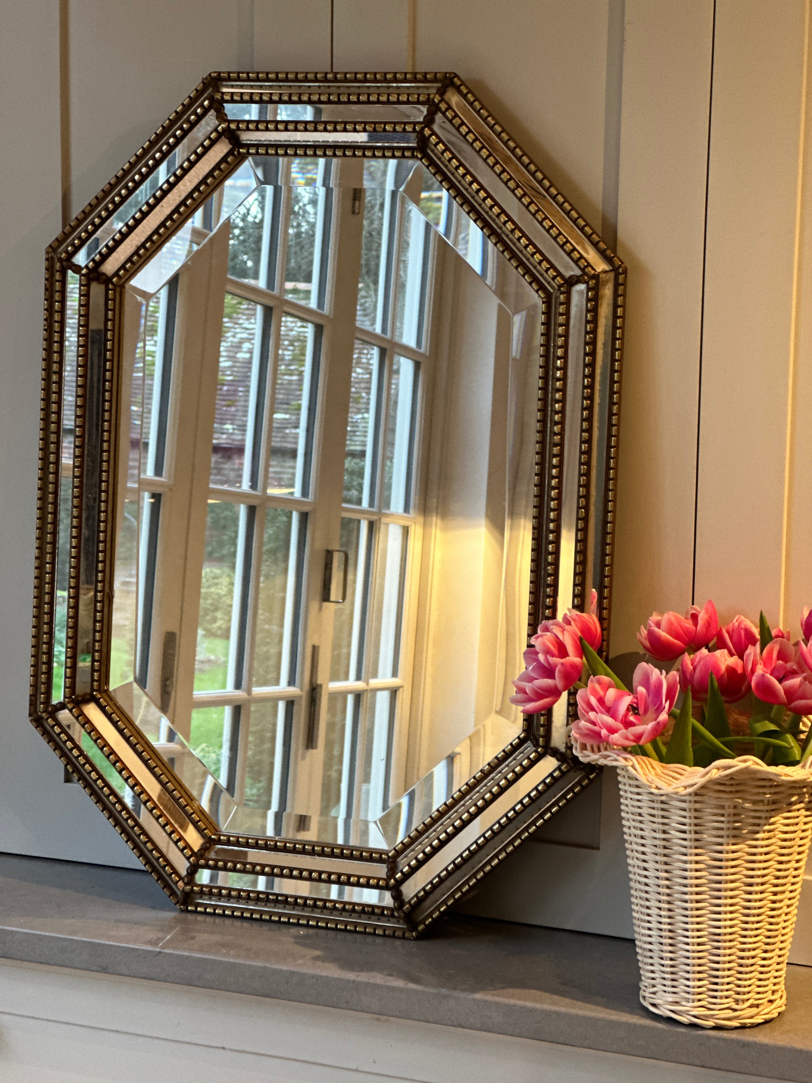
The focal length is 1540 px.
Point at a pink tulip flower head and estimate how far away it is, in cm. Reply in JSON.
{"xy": [626, 708], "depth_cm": 125.7}
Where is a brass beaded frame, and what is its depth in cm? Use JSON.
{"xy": [108, 267], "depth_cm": 157.0}
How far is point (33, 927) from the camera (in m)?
1.445
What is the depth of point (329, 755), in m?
1.491
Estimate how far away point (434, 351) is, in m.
1.466
